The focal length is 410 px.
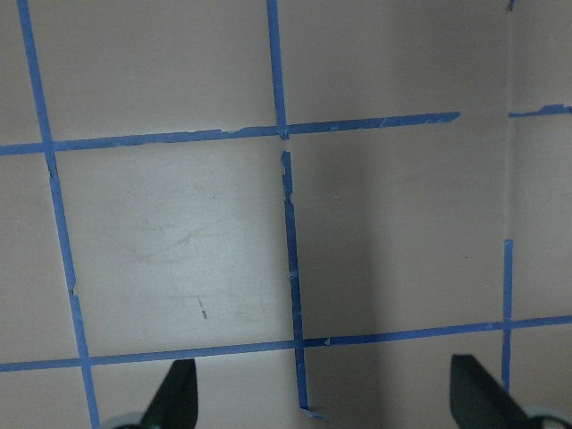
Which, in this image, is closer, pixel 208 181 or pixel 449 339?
pixel 208 181

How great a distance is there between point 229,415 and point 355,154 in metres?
0.33

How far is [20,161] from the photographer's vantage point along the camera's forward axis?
425 mm

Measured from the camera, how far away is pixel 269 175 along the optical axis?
438mm

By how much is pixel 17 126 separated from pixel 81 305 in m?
0.20

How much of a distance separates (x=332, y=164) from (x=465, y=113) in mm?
148

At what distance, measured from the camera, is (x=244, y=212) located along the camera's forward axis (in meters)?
0.44

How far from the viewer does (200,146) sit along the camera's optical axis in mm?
430

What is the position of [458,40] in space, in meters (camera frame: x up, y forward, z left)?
(0.179, 0.422, -0.174)

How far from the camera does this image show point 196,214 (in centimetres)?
44.2

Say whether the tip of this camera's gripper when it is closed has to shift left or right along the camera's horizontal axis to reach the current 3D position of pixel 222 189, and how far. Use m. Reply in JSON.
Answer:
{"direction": "left", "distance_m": 0.083}

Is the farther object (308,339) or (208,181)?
(308,339)

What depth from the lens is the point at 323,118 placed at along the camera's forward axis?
1.411ft

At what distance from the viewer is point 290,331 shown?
47.0 cm

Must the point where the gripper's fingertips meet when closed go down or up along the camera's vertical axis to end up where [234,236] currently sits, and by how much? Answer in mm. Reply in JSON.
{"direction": "up", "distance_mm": 36}

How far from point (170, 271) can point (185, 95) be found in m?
0.19

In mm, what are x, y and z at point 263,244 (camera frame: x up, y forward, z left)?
(-31, 451, 28)

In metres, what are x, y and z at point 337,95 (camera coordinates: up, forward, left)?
(0.125, 0.426, -0.050)

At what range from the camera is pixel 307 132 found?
432mm

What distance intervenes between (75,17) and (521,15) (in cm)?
44.5

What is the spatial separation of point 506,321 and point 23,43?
594 mm

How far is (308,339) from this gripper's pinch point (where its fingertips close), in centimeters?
32.4

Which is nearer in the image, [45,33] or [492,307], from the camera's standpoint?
[45,33]

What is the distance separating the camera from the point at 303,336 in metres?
0.47

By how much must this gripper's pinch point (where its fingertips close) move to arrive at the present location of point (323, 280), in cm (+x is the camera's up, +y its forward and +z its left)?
(-1.4, 30.1, -2.7)
